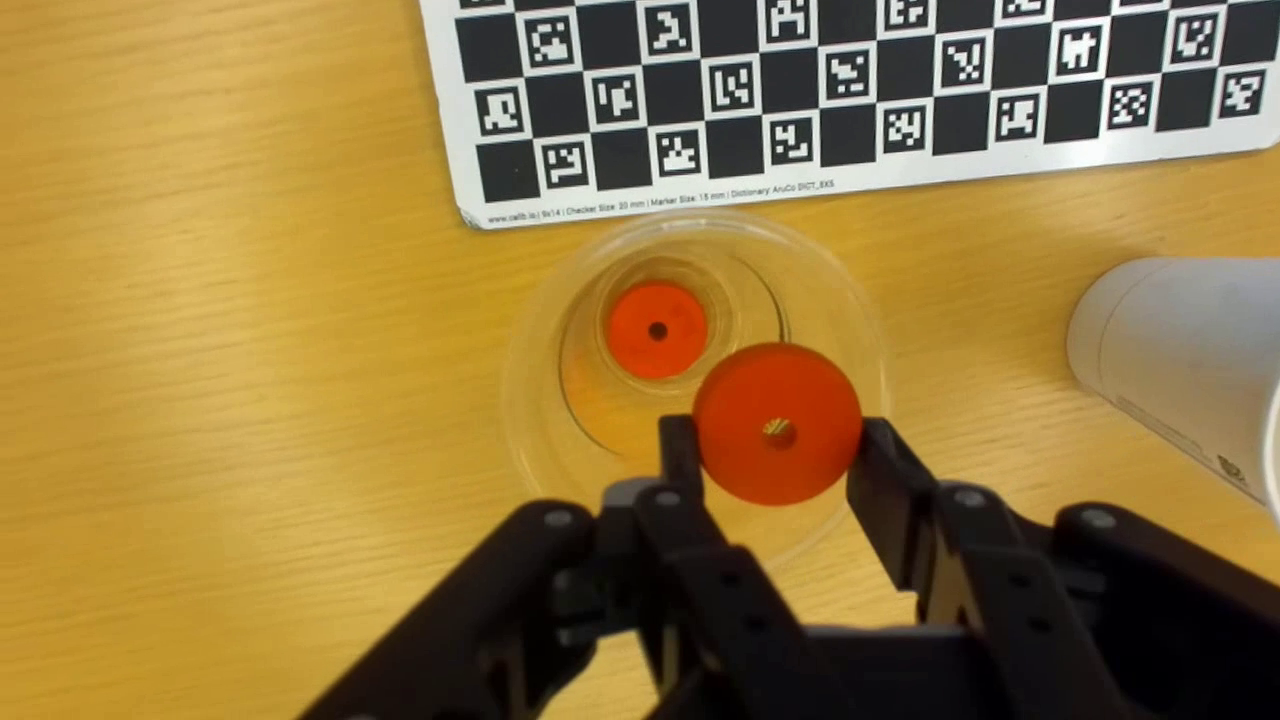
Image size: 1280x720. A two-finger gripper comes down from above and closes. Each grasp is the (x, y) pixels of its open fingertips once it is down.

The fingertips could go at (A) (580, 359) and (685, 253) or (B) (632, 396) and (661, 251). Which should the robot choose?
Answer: B

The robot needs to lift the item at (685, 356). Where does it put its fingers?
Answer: [[571, 343], [731, 312]]

